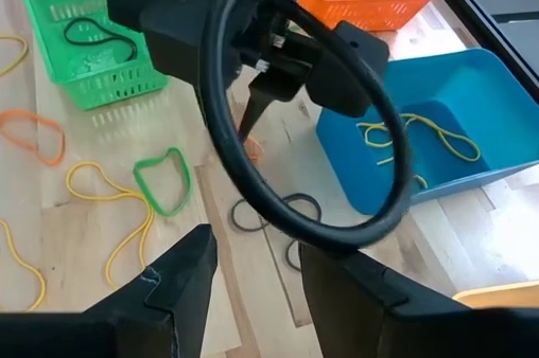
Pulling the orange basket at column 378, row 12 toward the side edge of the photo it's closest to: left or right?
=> right
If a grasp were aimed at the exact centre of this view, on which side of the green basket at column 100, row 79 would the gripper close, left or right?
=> right
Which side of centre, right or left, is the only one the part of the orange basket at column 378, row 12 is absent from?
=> left
